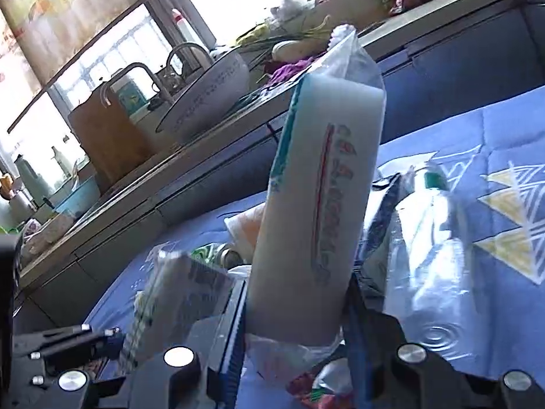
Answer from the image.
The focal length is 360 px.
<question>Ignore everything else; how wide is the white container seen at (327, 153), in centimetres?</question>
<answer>The white container seen at (327, 153): about 2.9 cm.</answer>
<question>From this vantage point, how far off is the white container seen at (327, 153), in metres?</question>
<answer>I'd estimate 0.104 m.</answer>
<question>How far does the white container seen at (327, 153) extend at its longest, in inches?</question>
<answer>Around 3.3 in long.</answer>
